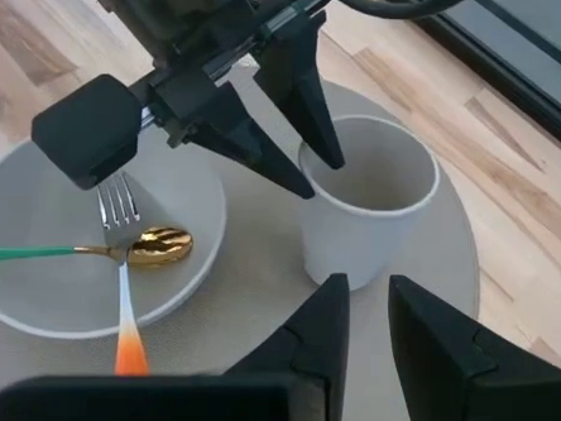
Which direction, right or left, in the camera's frame, would you tell someone to slide the gripper so it sits level with the orange-handled fork at <121, 262> side to side?
A. right B. left
B.
Relative to the bowl at <14, 288>, is steering to the left a move toward or away from it?
A. toward B. away from
A.
